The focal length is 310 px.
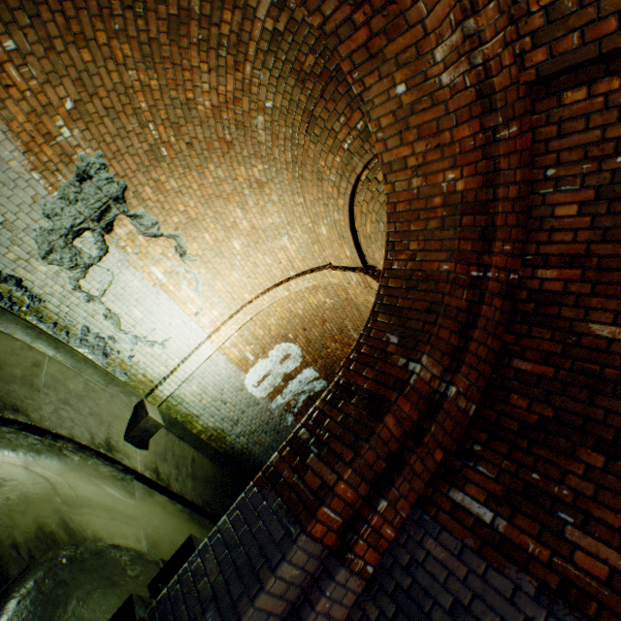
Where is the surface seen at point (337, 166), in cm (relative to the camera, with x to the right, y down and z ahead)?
(33, -180, 388)

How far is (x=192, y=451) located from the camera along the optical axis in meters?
6.56

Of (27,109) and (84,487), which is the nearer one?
(27,109)

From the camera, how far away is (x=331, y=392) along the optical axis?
2.67 meters

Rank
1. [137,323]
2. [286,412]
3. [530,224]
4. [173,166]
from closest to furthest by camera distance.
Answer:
[530,224] < [173,166] < [137,323] < [286,412]

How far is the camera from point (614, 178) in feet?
6.73

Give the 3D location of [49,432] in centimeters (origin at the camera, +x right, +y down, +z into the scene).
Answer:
(-329, 154, 393)

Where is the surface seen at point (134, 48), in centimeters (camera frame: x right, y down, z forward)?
(-179, -267, 316)

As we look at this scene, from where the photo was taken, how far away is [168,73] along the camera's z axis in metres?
3.50

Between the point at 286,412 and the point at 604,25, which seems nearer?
the point at 604,25

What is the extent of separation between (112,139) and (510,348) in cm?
507

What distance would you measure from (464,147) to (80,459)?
554 centimetres

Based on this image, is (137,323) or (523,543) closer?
(523,543)

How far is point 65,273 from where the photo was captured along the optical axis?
4605 millimetres

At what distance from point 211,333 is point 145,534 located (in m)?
3.55

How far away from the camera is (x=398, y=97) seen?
2.22 meters

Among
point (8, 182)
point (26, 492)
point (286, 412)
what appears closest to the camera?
point (26, 492)

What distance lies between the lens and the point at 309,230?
557 centimetres

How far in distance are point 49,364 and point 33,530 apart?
2725 mm

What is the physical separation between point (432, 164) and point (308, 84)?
197 cm

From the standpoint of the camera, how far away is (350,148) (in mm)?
3537

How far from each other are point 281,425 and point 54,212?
6418 millimetres

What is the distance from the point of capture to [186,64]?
343cm
